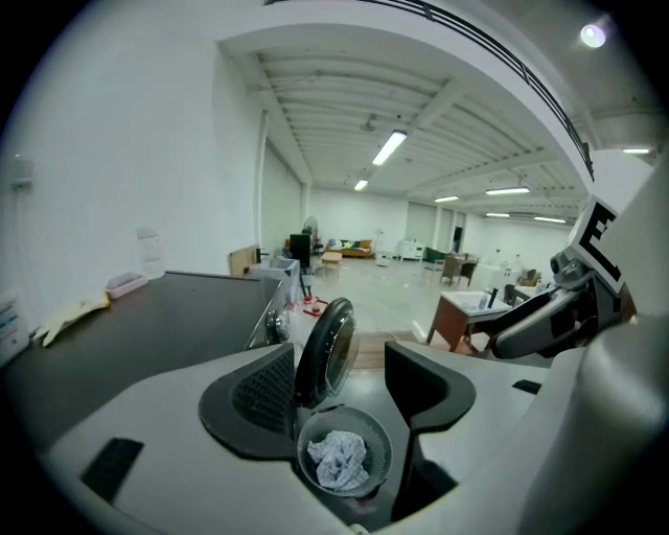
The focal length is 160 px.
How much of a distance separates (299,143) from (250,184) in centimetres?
198.3

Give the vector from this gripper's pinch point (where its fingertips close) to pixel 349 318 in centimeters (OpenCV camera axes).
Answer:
(3.8, 15.7, 52.3)

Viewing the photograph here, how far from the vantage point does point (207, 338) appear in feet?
0.531

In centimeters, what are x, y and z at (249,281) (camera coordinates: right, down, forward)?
(-21.8, 3.5, 35.4)

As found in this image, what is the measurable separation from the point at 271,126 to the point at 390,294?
348.1 cm

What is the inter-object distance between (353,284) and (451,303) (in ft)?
7.625

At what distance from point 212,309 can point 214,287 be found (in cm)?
10.3

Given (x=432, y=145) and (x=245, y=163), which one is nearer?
(x=245, y=163)

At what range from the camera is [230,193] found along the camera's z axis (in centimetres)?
117.8

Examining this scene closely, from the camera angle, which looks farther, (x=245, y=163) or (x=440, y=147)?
(x=440, y=147)

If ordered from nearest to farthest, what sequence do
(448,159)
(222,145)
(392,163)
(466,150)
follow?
(222,145) → (466,150) → (448,159) → (392,163)

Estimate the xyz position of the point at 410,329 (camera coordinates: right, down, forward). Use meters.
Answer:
(0.909, 0.794, 1.830)

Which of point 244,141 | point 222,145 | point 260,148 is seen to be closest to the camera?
point 222,145

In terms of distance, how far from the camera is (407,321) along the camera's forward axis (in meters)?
2.063

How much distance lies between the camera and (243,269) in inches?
58.01

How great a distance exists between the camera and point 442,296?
50.52 inches

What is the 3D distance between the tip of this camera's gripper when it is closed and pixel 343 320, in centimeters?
48.8

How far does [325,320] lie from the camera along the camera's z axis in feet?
1.635

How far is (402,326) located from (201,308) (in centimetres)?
216.6

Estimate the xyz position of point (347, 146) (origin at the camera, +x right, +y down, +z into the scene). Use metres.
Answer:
(0.178, -2.417, 2.709)

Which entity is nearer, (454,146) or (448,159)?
(454,146)

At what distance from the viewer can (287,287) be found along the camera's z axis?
1.532 m

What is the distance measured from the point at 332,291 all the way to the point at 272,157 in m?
2.675

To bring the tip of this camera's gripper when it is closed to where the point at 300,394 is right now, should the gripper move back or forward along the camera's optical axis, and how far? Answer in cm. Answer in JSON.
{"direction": "forward", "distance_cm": 29.3}

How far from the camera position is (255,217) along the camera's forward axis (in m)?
1.725

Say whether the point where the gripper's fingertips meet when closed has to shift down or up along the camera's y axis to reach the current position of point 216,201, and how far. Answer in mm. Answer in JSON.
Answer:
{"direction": "up", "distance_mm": 577}

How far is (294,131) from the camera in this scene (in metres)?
2.201
